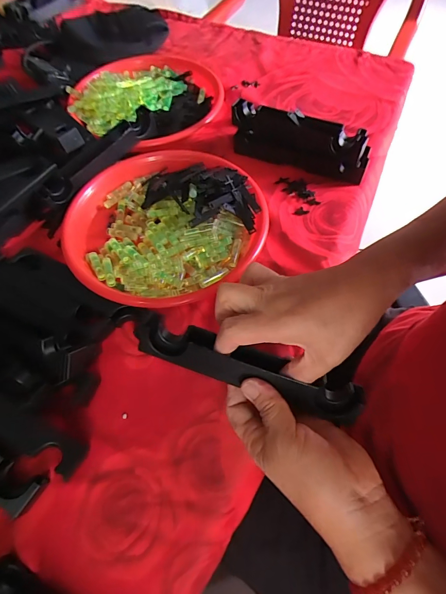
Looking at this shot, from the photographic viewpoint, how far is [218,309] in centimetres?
29.9

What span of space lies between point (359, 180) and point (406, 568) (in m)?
0.44

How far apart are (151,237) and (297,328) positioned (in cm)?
25.9

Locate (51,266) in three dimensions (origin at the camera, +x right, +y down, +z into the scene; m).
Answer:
(-0.207, -0.037, 0.425)

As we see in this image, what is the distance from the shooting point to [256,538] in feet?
1.17

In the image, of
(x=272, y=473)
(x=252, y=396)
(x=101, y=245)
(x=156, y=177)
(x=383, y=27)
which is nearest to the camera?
(x=272, y=473)

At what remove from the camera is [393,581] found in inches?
8.22

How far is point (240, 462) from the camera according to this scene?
329mm

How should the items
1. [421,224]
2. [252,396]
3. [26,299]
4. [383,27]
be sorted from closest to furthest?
[252,396] < [421,224] < [26,299] < [383,27]

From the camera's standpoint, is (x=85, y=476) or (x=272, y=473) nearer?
(x=272, y=473)

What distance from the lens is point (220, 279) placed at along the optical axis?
40.8 cm

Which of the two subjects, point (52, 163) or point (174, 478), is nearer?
point (174, 478)

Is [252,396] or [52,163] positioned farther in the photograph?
[52,163]

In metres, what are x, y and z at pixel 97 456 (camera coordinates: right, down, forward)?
(-0.120, 0.151, 0.334)

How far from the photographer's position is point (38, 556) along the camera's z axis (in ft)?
0.98

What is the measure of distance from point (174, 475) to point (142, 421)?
0.06 m

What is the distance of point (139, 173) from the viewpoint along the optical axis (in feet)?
1.69

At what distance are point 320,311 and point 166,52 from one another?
71.3 centimetres

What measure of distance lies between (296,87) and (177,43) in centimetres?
28.5

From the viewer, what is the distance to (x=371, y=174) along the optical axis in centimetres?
53.0

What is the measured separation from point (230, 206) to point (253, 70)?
0.39 metres

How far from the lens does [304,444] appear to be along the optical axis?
9.79 inches

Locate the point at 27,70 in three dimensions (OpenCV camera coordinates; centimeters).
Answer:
(-34.4, -39.9, 61.8)
